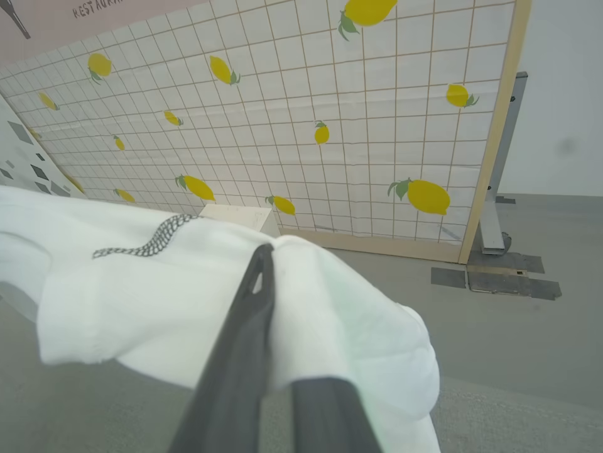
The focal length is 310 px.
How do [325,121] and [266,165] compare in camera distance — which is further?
[266,165]

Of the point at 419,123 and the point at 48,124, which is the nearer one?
the point at 419,123

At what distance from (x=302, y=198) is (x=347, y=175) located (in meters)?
0.132

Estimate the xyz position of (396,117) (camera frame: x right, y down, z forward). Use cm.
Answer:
(16.0, -18.3, 54.3)

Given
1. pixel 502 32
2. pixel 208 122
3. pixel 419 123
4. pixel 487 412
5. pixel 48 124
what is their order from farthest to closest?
pixel 48 124 → pixel 208 122 → pixel 419 123 → pixel 502 32 → pixel 487 412

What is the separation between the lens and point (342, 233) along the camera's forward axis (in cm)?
78.9

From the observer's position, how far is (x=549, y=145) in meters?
0.666

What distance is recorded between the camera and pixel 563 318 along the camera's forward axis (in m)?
0.612

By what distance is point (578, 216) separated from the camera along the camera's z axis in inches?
29.67

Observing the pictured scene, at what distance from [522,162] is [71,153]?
1.215 meters

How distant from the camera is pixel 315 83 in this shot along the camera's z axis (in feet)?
1.773

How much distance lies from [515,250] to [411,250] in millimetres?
218

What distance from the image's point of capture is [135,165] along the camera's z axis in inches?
33.34

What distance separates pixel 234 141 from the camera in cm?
68.2

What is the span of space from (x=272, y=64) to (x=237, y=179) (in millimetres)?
303

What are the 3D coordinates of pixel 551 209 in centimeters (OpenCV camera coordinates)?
(57.5, -3.9, 76.9)

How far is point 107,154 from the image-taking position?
851mm
